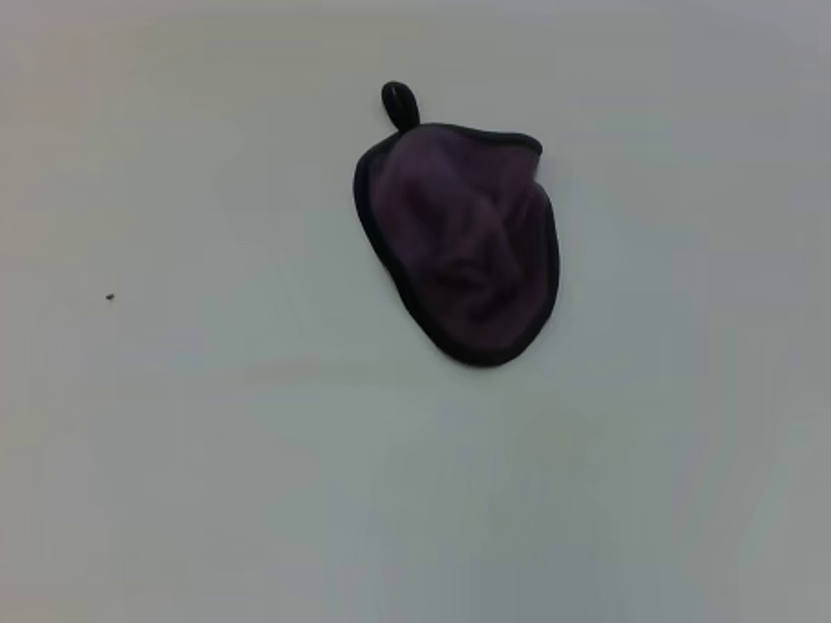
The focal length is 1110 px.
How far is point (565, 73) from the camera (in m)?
0.701
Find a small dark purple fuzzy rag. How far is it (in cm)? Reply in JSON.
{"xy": [452, 205], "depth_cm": 59.5}
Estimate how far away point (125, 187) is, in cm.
62.7
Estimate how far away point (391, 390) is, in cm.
56.7
